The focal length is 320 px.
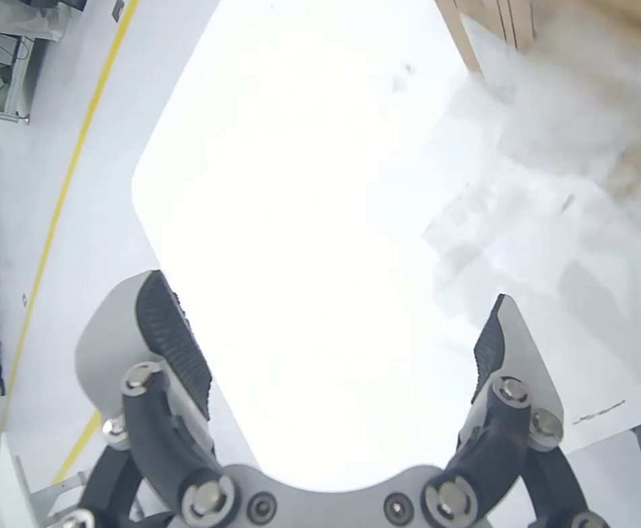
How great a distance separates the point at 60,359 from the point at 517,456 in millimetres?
3235

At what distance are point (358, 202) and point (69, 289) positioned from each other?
2.695m

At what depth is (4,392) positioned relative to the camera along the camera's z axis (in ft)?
12.305

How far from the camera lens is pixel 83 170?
2038 mm

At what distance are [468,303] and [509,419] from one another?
0.637ft

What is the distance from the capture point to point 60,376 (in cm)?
248.6

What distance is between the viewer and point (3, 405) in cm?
388.6

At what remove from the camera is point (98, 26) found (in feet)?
6.099

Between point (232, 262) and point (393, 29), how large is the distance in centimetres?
29.5

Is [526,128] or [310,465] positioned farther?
[310,465]

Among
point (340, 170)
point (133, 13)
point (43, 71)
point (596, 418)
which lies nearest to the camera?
point (596, 418)

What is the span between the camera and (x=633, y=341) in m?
0.191

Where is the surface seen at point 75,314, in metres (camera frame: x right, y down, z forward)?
(-1.709, 0.352, 2.224)

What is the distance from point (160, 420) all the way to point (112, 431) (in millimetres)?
19

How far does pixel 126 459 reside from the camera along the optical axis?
75 millimetres

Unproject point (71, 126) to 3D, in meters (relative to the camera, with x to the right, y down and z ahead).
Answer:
(-1.621, -0.899, 2.108)

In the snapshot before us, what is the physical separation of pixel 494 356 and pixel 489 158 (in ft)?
0.647

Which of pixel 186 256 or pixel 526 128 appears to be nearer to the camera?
pixel 526 128

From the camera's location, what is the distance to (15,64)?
229.2cm

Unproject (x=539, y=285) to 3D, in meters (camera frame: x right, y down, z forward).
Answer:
(0.159, 0.015, 0.224)

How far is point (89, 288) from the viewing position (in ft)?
6.791

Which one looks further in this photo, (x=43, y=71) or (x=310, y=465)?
(x=43, y=71)

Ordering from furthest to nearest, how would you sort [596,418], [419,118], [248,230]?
1. [248,230]
2. [419,118]
3. [596,418]
